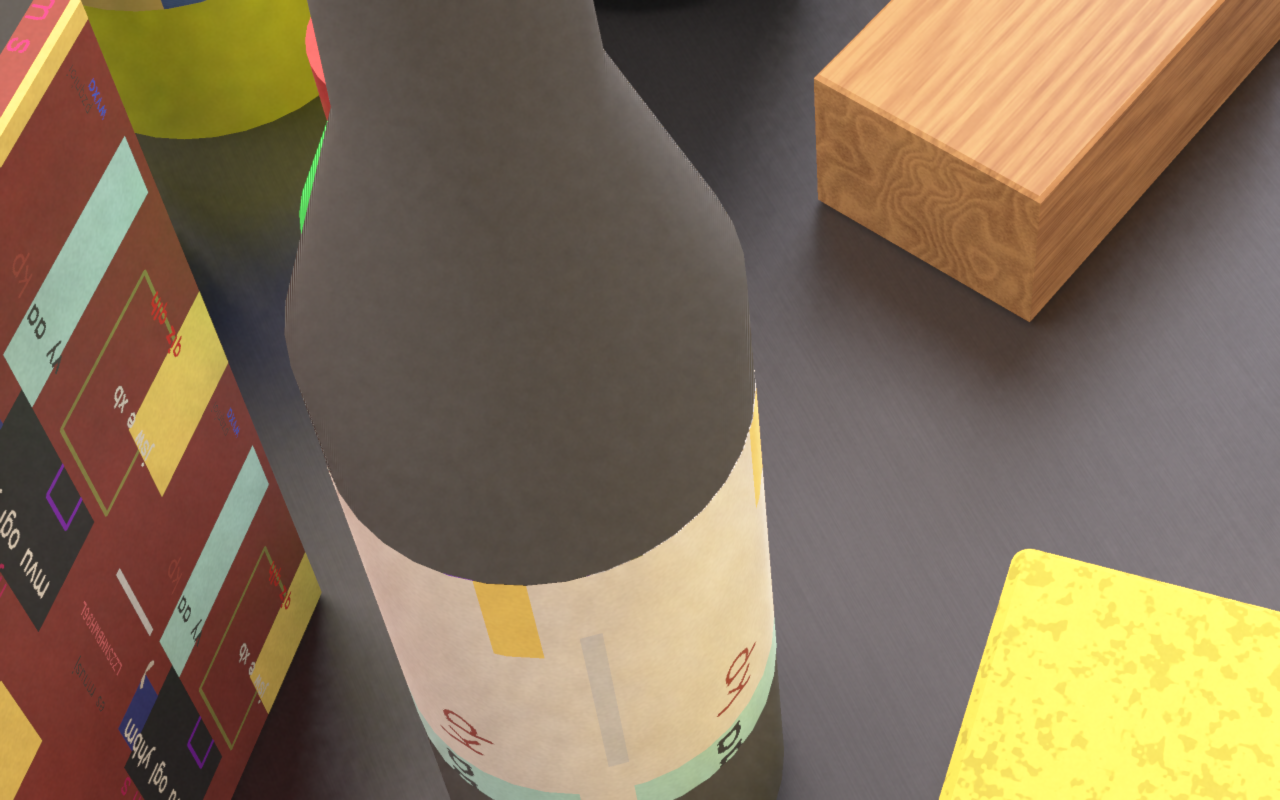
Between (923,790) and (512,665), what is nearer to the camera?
(512,665)

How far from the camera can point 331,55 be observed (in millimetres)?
248

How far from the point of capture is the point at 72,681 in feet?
1.13

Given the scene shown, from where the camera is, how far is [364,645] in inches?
16.91

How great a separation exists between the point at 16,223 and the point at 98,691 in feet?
0.28

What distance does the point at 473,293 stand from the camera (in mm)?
265

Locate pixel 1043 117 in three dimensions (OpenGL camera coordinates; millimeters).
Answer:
(76, 53, -436)

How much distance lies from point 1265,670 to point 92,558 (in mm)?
183

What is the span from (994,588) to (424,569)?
15.3 centimetres

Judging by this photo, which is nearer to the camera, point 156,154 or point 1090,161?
point 1090,161

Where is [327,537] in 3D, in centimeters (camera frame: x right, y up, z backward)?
(-6.0, -2.6, -44.3)

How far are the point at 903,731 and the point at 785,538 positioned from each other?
0.148 feet

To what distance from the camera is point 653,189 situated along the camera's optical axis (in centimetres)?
27.3

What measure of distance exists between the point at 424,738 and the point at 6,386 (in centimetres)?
13.5

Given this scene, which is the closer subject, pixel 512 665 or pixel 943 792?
pixel 512 665

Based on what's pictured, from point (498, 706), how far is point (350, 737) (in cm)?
9.3

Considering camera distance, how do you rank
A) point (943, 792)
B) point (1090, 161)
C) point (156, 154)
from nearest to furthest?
point (943, 792)
point (1090, 161)
point (156, 154)

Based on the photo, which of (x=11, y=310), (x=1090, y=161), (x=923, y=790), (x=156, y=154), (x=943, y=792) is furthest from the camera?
(x=156, y=154)

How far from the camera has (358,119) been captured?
0.830ft

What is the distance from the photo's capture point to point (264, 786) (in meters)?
0.41

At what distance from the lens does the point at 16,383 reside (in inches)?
12.17

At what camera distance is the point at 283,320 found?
1.553 ft

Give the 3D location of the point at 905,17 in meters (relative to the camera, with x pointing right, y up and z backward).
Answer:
(0.052, 0.075, -0.453)
